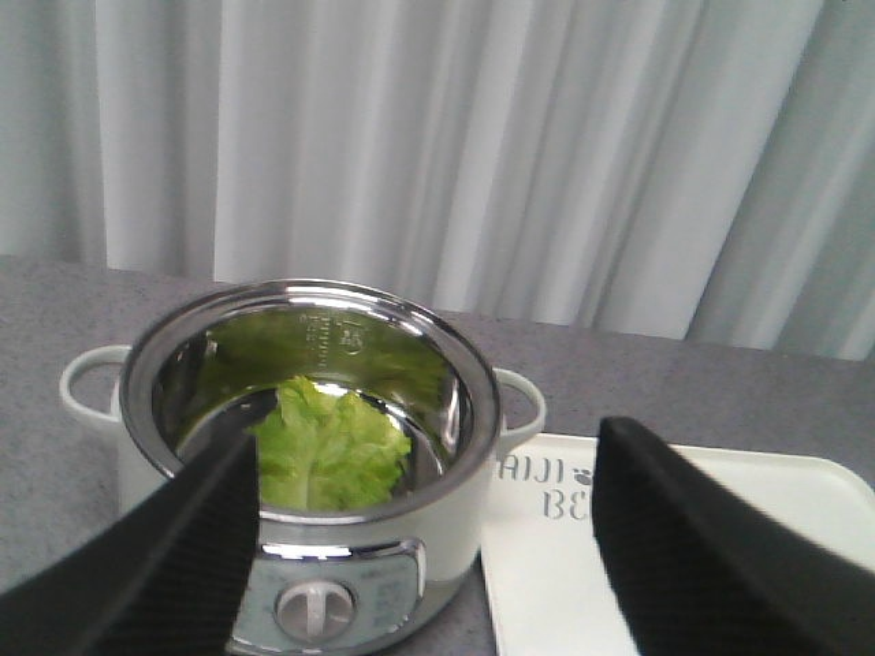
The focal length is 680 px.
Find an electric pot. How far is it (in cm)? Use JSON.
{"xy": [347, 581], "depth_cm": 35.0}
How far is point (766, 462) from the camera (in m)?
0.634
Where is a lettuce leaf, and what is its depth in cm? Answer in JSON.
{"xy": [332, 454], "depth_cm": 45.8}
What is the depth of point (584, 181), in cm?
73.7
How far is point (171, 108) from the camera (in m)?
0.715
